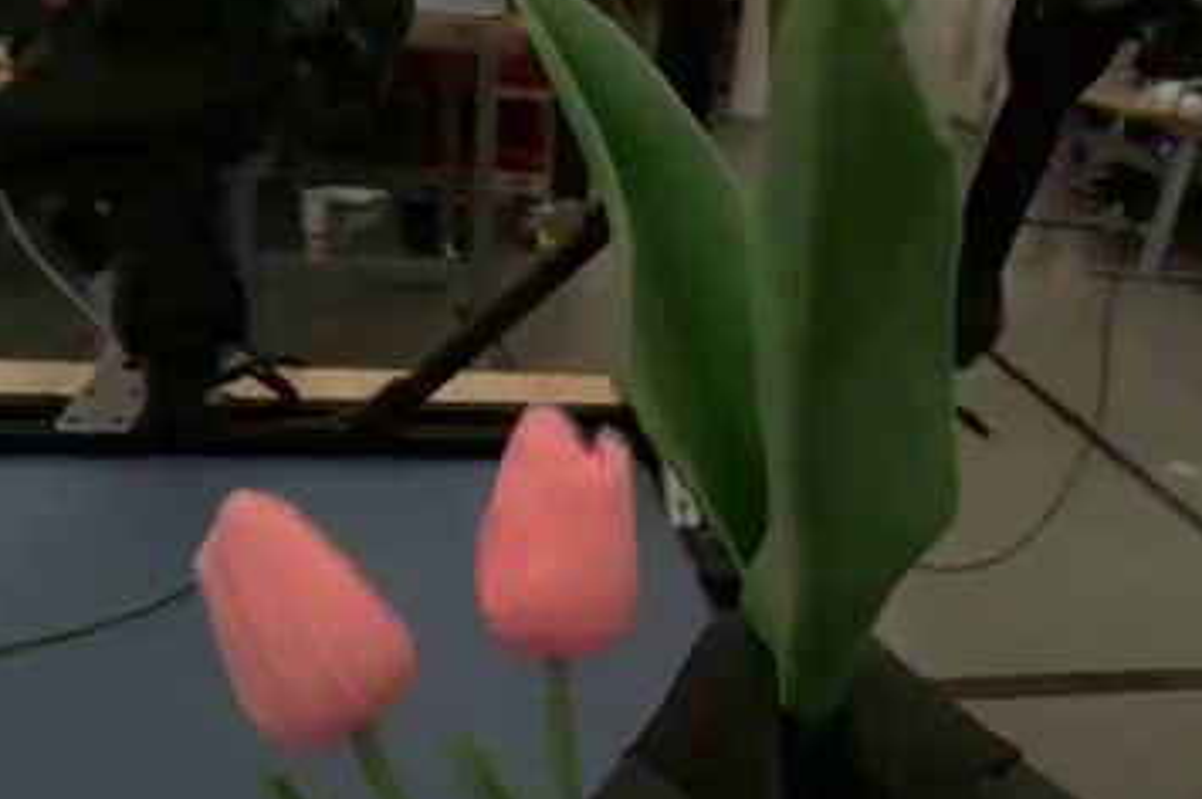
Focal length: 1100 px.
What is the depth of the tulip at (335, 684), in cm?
19.5
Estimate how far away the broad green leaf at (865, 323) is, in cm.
8.6
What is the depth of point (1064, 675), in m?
2.16
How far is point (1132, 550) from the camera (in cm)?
268.5
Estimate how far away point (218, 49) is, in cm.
32.6
